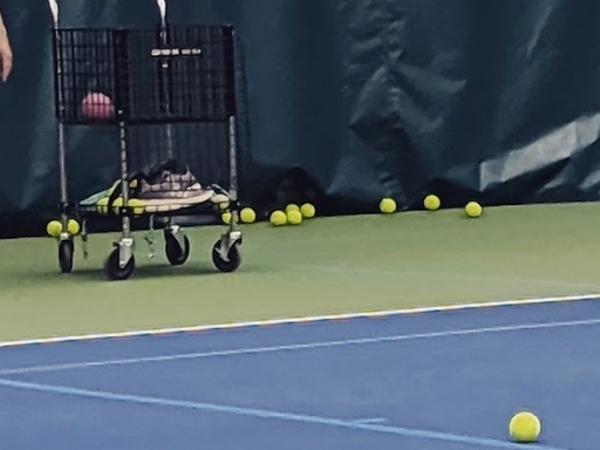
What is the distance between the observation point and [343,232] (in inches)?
782

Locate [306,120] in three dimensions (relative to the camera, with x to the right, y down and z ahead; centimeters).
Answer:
(3, -44, 2083)

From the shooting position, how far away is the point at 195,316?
592 inches

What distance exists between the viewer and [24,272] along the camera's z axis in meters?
17.7

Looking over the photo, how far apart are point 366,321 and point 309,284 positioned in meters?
2.07

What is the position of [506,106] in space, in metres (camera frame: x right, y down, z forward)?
(0.89, -0.51, 21.55)

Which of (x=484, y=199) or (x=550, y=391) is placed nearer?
(x=550, y=391)

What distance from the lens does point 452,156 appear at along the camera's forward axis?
2140 cm

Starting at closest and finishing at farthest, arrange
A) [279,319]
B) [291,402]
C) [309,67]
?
1. [291,402]
2. [279,319]
3. [309,67]

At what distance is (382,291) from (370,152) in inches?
195

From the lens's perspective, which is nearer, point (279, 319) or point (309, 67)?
point (279, 319)

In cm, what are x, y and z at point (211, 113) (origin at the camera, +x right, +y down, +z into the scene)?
(-32, -40, 1782)

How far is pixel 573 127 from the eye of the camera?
21727 millimetres

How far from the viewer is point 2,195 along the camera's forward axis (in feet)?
64.9

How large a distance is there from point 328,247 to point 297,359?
578 centimetres

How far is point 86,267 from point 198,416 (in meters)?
6.63

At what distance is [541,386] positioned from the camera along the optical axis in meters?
12.0

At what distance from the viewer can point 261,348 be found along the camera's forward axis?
13.5m

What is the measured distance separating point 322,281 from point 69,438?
5895mm

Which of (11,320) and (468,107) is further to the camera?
(468,107)

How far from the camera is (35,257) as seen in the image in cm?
1869

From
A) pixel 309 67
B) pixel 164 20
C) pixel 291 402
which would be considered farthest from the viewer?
pixel 309 67

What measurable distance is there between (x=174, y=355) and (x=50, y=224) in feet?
19.7
